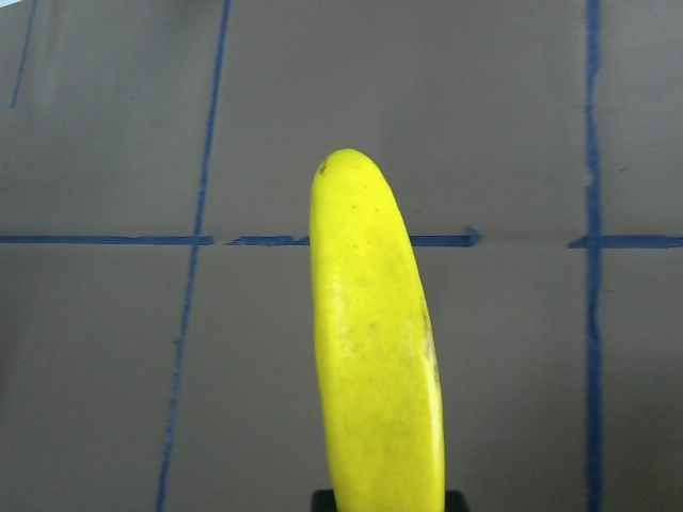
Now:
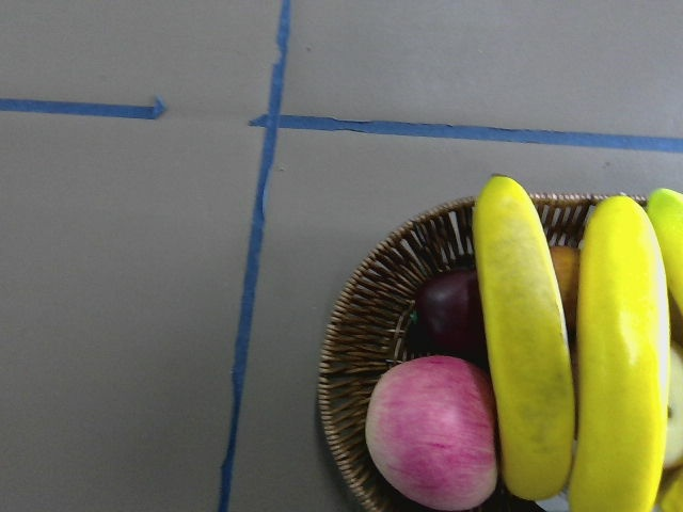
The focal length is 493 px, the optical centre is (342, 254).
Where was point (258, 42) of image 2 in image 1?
[567, 168]
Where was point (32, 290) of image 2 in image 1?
hidden
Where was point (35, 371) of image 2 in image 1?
hidden
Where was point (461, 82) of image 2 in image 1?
out of view
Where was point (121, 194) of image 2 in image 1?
[447, 320]
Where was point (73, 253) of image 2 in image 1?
hidden
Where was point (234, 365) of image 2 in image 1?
[586, 492]
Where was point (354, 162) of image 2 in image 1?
out of view
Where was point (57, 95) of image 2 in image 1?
hidden
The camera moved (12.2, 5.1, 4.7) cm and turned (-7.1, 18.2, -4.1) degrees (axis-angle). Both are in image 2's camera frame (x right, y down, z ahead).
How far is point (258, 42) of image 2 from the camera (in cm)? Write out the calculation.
Match in image 1: (567, 168)
Lens distortion: small
Without the rotation = (567, 168) rotated by (7.1, -18.2, 4.1) degrees = (407, 124)
Disparity in x = 407 − 258 = 149 px
Pixels from centre = 407 − 342 = 65 px
Depth = (focal length × move right − pixels from centre × move ahead) ÷ disparity = (493 × 12.2 − 65 × 4.7) ÷ 149 = (6014.6 − 305.5) ÷ 149 = 5709.1 ÷ 149 = 38.3 cm
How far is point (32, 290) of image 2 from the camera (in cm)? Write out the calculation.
Match in image 1: hidden, so can't triangulate
Depth by eye ≈ 38.2 cm
